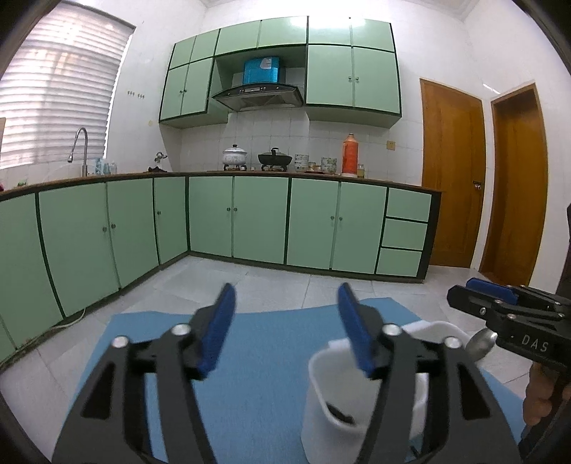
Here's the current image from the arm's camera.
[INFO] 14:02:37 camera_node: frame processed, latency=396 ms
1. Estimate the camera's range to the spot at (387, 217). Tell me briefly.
1.53 m or so.
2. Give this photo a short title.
Gripper in a green kitchen
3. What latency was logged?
The logged latency was 396 ms.
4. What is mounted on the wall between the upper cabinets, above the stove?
It is a dark range hood.
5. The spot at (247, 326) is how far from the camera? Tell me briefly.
Approximately 0.34 m.
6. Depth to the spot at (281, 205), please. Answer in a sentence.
Its depth is about 1.68 m.
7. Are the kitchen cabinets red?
No, they're green.
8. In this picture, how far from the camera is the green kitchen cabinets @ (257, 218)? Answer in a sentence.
The depth is 1.75 m.
